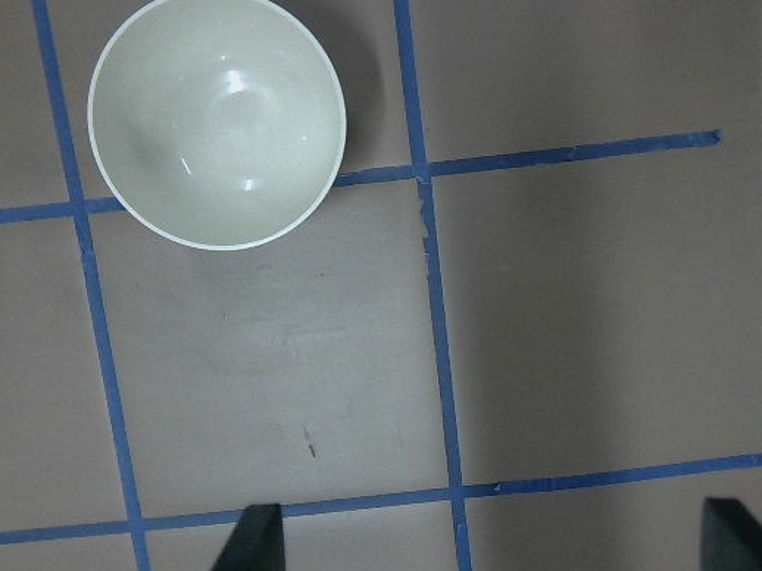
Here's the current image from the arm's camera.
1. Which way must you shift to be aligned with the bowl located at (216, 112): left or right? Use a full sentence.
Relative to the gripper, the bowl located at (216, 112) is on the left.
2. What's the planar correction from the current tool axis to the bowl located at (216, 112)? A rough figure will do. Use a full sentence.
It's 16 cm to the left and 13 cm up in the gripper's frame.
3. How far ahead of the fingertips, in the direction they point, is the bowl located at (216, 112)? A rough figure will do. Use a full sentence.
Measured along the approach axis, the fingertips are short of the bowl located at (216, 112) by 32 cm.
